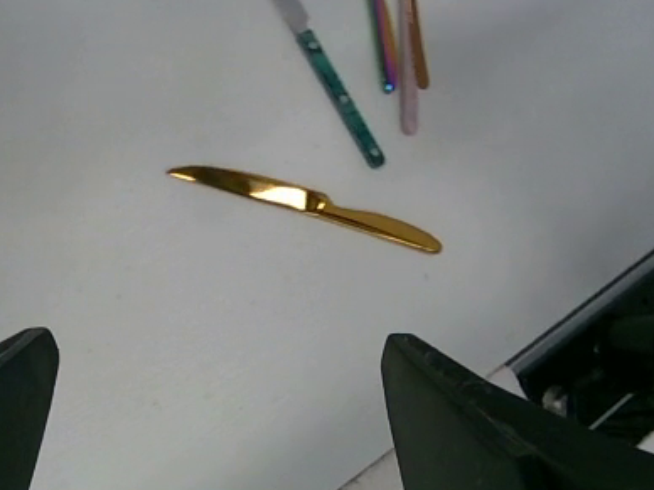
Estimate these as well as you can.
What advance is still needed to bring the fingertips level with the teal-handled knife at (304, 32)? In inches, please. Approx. 14.4 inches.
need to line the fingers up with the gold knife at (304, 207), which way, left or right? Right.
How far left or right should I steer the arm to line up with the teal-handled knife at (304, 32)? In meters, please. 0.049 meters to the right.
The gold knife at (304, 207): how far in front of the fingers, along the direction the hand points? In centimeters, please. Approx. 25.6 centimeters.
